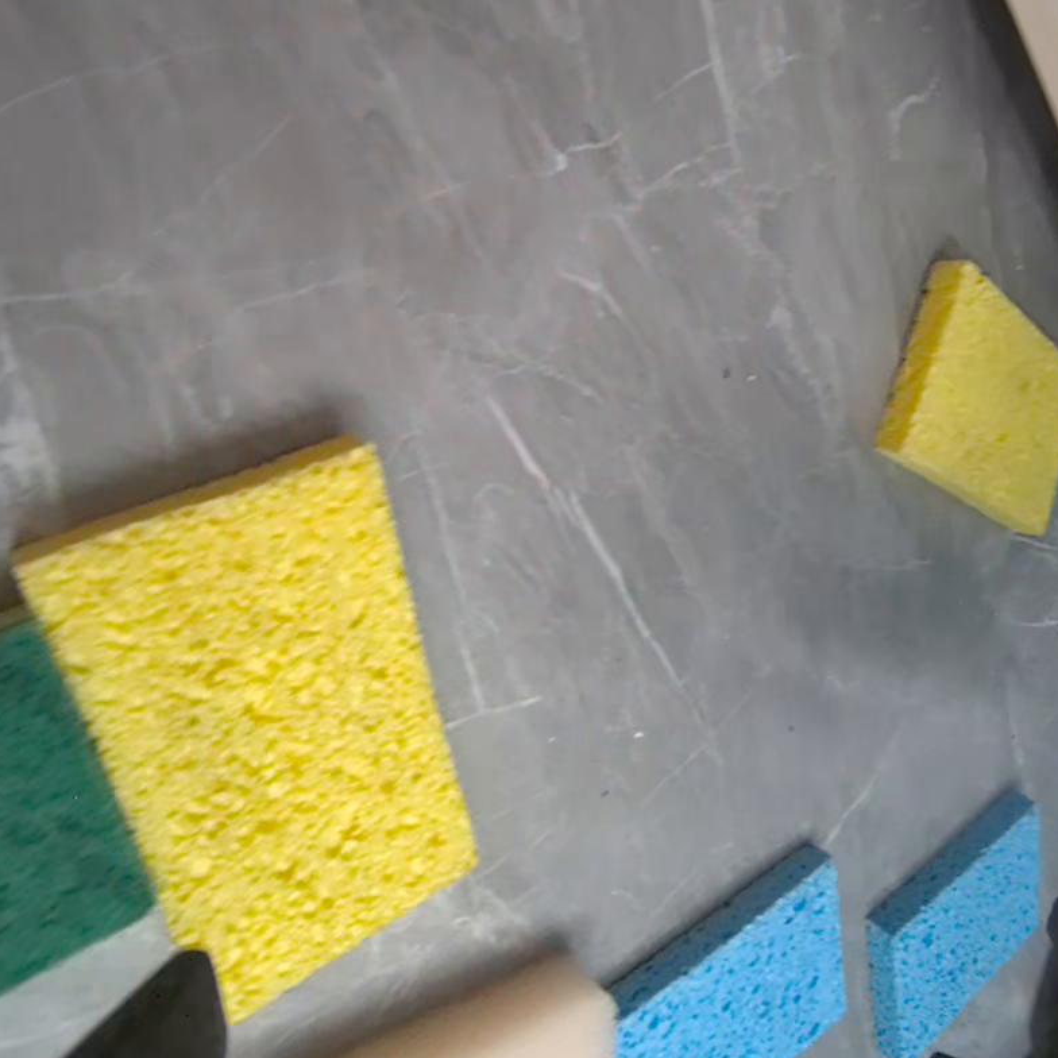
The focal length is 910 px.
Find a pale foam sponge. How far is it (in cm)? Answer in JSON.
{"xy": [228, 606], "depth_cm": 20.4}
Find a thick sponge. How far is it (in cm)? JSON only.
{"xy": [949, 926], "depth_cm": 43.1}
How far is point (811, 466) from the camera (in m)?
0.341
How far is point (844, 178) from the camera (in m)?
0.327
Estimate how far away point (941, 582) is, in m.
0.406
